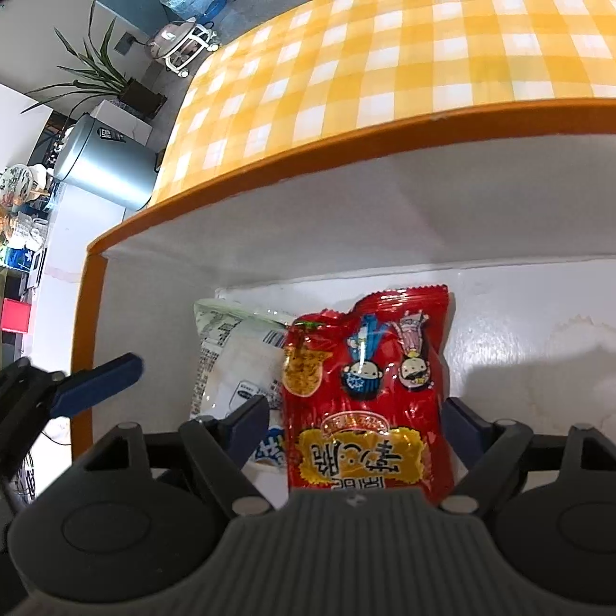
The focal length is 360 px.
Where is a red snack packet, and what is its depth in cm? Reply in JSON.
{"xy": [362, 375], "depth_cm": 16.1}
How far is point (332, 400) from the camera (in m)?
0.164
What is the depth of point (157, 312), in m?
0.202
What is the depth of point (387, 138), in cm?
8.6
